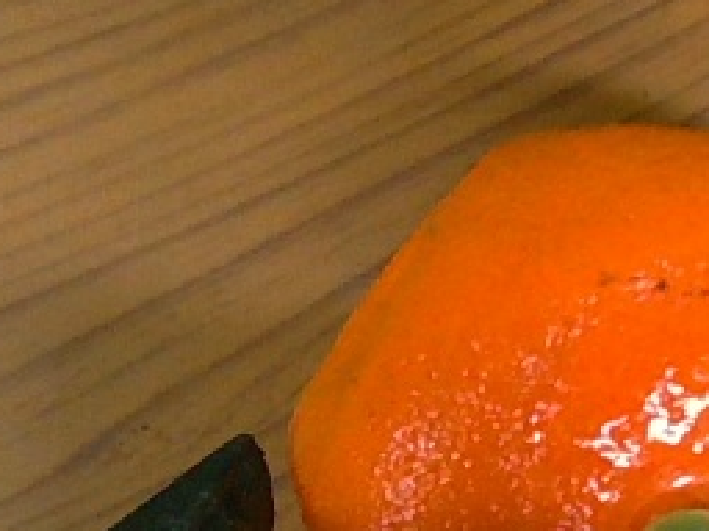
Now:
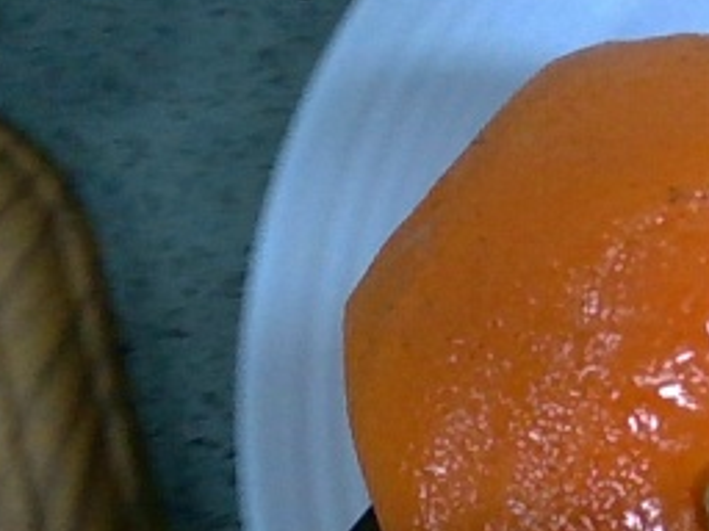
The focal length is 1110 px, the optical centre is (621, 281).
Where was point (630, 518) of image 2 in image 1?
moved
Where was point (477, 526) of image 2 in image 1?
moved
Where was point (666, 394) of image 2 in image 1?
moved
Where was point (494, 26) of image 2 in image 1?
out of view
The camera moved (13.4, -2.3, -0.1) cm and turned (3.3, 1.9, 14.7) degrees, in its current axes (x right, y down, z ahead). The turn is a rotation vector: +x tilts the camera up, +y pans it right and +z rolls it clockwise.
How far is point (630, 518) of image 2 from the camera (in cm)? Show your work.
In image 1: it moved, so can't triangulate
Estimated depth ≈ 7.6 cm
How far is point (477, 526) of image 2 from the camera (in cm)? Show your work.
In image 1: it moved, so can't triangulate
Estimated depth ≈ 7.7 cm
